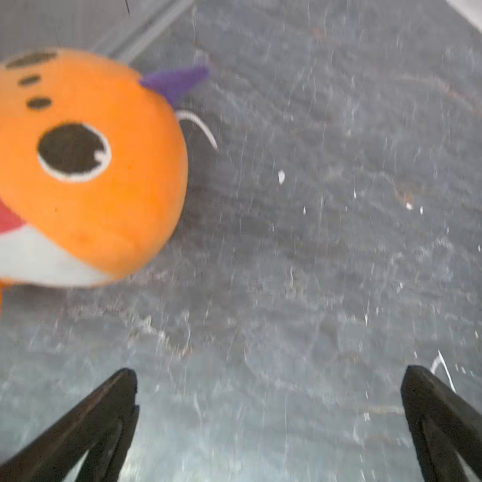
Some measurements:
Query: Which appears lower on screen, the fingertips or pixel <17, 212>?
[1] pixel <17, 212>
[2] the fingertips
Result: [2] the fingertips
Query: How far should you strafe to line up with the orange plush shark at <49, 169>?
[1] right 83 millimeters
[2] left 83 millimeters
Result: [2] left 83 millimeters
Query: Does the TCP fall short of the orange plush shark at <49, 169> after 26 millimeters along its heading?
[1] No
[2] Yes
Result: [2] Yes
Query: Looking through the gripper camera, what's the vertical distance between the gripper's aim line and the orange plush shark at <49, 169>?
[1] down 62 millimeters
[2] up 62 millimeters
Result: [2] up 62 millimeters
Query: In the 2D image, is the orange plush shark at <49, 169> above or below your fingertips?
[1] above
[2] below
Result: [1] above
